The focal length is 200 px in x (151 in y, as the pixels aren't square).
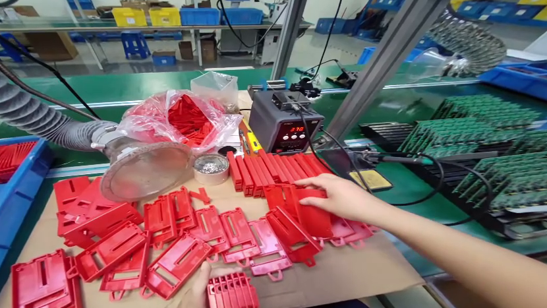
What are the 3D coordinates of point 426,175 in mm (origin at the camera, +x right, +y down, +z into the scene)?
(355, 76, 599)

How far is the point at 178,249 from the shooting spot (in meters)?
0.300

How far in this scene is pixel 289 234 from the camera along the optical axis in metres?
0.363

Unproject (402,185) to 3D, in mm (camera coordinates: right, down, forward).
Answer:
(291, 101, 564)

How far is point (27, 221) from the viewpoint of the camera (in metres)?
0.279

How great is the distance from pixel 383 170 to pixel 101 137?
66.4 cm

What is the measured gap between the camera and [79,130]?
1.092ft

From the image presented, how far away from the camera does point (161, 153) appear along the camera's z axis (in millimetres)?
385

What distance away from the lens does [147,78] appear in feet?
12.681

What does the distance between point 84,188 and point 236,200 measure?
32.7 cm

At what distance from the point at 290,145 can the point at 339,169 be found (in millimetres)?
146

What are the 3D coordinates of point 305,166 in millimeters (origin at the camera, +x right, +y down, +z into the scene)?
(66, 38, 493)

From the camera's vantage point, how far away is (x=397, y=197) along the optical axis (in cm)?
52.6

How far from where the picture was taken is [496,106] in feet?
2.428

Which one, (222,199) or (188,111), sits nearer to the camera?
(222,199)

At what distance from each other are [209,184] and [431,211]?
48.8 centimetres

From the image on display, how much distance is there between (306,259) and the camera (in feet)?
1.073

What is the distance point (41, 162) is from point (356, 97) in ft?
2.443

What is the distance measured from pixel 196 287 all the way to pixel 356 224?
0.296 metres

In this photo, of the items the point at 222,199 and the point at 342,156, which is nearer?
the point at 222,199
